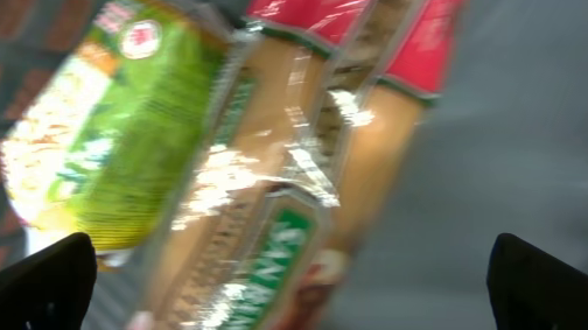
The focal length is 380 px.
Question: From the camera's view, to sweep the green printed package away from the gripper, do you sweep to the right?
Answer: No

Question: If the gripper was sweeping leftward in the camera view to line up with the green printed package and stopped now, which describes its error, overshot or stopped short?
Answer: Stopped short

